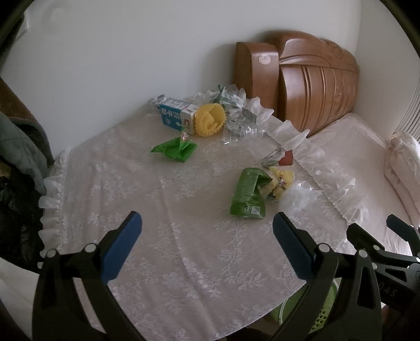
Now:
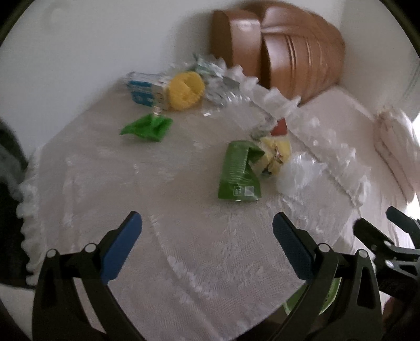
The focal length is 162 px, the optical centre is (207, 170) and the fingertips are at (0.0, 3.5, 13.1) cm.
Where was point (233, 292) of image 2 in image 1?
[233, 293]
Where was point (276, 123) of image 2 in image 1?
[283, 155]
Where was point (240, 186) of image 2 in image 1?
[248, 205]
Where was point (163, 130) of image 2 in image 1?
[188, 153]
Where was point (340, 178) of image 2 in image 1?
[338, 204]
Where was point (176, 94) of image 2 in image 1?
[201, 122]
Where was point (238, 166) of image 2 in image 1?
[248, 189]
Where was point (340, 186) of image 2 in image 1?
[337, 211]
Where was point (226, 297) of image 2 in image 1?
[227, 296]
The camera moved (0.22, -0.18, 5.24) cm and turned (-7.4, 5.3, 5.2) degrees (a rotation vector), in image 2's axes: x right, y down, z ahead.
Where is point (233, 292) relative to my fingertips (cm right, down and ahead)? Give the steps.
Match in image 1: (233, 293)
Lens distortion: large, but it has little effect on this depth
Corrected for the turn = (233, 293) rotated by (7.4, -5.3, -5.2) degrees = (225, 260)
Disparity in y = 260 - 292 = -32 px
Pixels from centre = 260 - 170 = 90 px
Depth = (focal length · move down - pixels from centre · move ahead) / disparity = (162 · (-0.18) - 90 · 5.24) / (-32) = (-29.16 - 471.6) / (-32) = -500.76 / (-32) = 15.6 cm
Right of the camera ≈ 3.3 cm
Down from the camera ≈ 15.1 cm
From the fingertips = (right, down, depth) - fingertips = (3.3, 15.1, 15.6) - (0.0, 3.5, 13.1) = (3.3, 11.6, 2.5) cm
Would closing now pinch that exact spot? no
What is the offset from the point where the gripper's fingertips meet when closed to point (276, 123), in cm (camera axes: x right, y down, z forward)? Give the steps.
Match in image 1: (283, 155)
Lens distortion: too large to triangulate
Depth by eye ≈ 24.8 cm
Right of the camera ≈ 11.6 cm
Down from the camera ≈ -7.9 cm
From the fingertips = (right, down, depth) - fingertips = (11.6, -7.9, 24.8) - (0.0, 3.5, 13.1) = (11.6, -11.4, 11.7) cm
Would closing now pinch that exact spot? no
